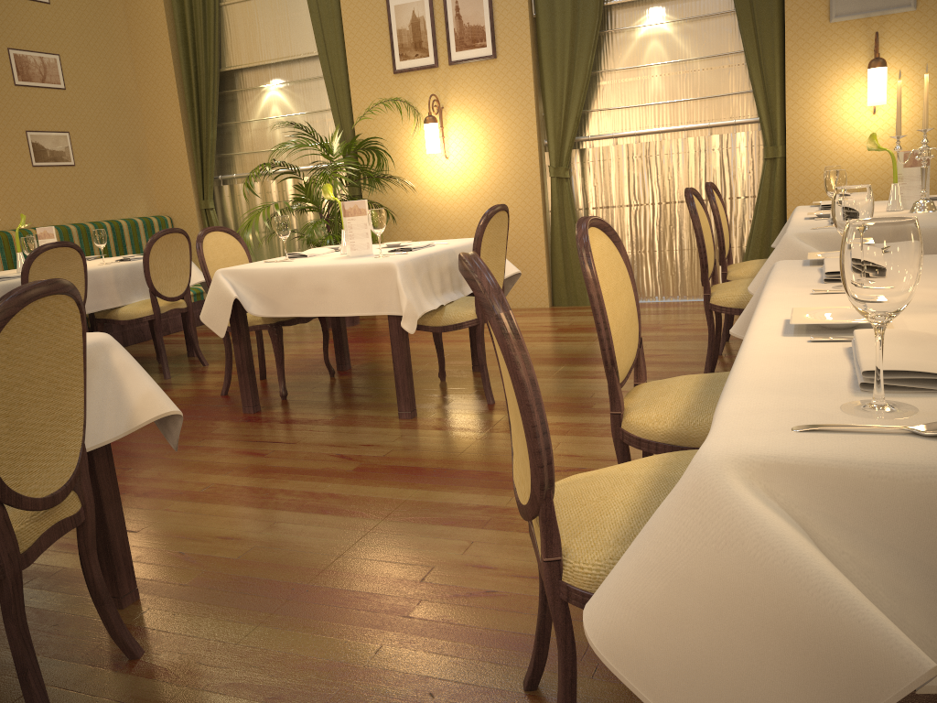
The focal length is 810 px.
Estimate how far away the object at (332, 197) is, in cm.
430.3
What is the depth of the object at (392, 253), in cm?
398.7
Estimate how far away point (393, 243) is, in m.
4.506
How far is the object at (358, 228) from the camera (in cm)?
411.7
